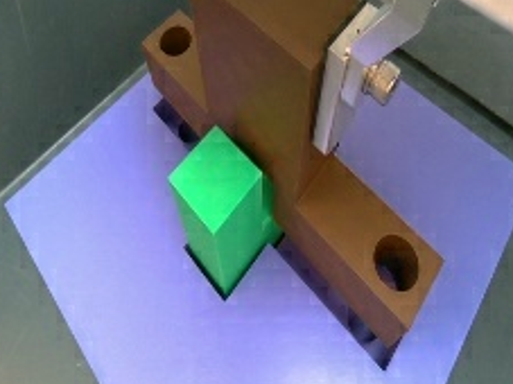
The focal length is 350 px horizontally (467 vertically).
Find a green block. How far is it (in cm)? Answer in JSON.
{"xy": [224, 202], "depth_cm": 14.9}
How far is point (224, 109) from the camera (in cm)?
17.0
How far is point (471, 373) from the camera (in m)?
0.214
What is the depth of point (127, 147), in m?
0.230
